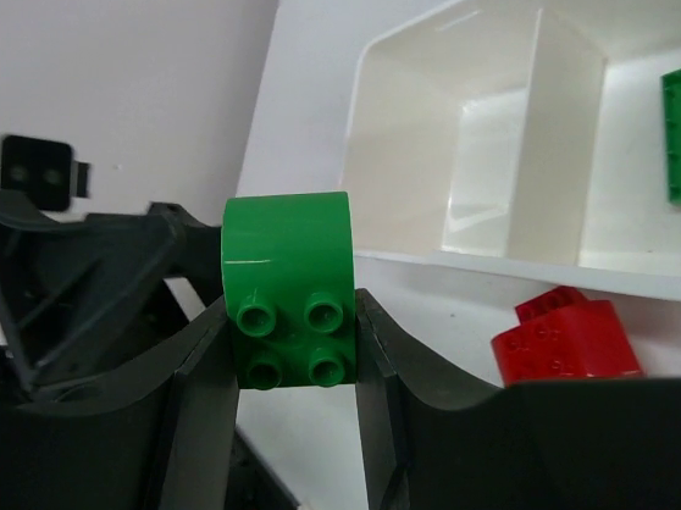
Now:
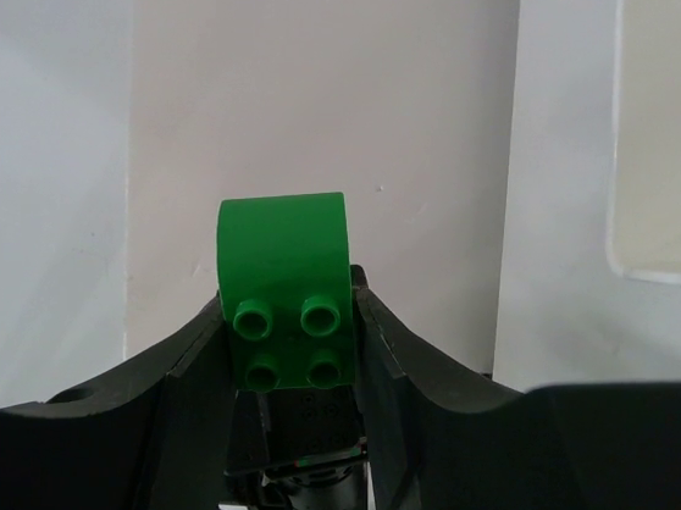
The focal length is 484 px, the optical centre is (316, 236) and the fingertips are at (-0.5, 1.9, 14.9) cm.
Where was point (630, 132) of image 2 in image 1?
[356, 153]
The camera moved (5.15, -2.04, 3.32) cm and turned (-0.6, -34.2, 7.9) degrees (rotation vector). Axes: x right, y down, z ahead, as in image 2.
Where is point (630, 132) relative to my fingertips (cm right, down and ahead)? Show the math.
Match in image 1: (356, 153)
Lens distortion: too large to triangulate
Depth by eye: about 21.8 cm
Right of the camera: about 14.4 cm
Down from the camera: about -4.8 cm
From the fingertips = (right, down, depth) - fingertips = (14.4, -4.8, 21.8) - (-0.5, 1.9, 14.9) = (14.9, -6.7, 6.9) cm
Between the fingers? no
